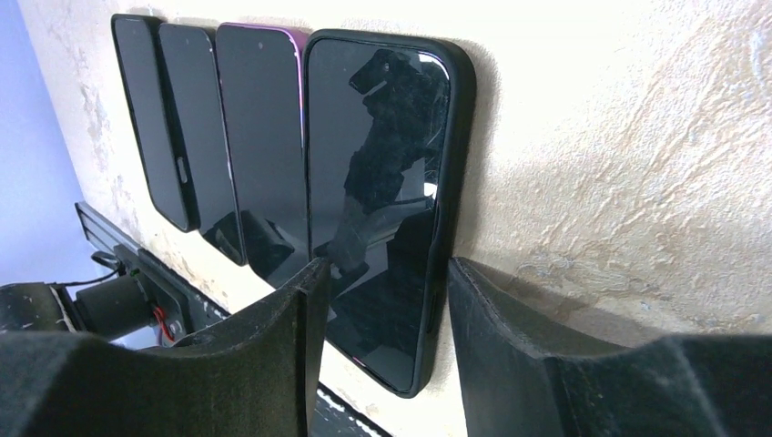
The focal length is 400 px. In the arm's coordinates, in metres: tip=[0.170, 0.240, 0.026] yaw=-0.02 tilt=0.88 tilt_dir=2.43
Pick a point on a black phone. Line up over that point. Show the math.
Black phone: at (186, 40)
Where the gripper would land: (399, 260)
Error right in the picture ≈ -0.156 m
Error up in the picture ≈ 0.084 m
Picture right, in the arm's axes = (cos(yaw), sin(yaw)) = (cos(-0.02), sin(-0.02)) = (1.000, -0.020)
Picture up, in the arm's axes = (-sin(yaw), cos(yaw)) = (0.020, 1.000)
Move = error right · picture right + error up · picture up = -0.156 · (1.000, -0.020) + 0.084 · (0.020, 1.000) = (-0.154, 0.087) m
Goal = tip + move = (0.170, 0.240) + (-0.154, 0.087) = (0.016, 0.327) m
Length of the move = √((-0.154)² + 0.087²) = 0.177 m
Already lined up (within 0.02 m)? 0.177 ≥ 0.02, so no
